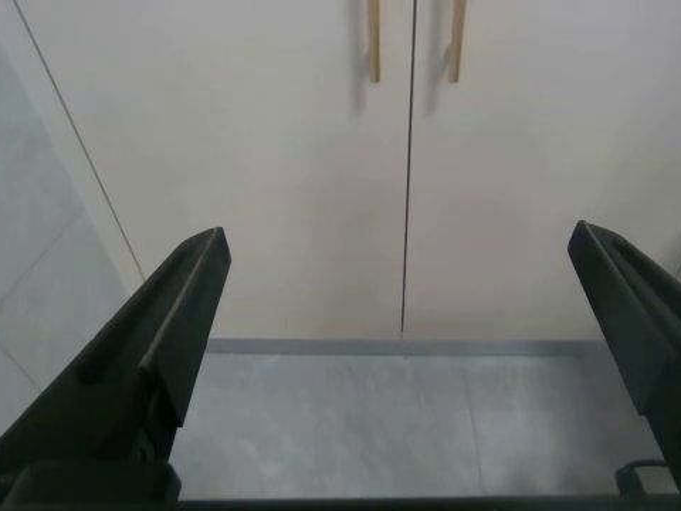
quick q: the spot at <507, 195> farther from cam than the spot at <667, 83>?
yes
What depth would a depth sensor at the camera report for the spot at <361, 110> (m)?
roughly 0.52 meters
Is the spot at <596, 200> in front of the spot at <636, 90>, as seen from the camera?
no
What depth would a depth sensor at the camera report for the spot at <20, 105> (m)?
roughly 0.54 meters
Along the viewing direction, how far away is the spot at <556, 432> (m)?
roughly 0.75 meters
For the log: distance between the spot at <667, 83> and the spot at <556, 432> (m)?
roughly 0.55 meters
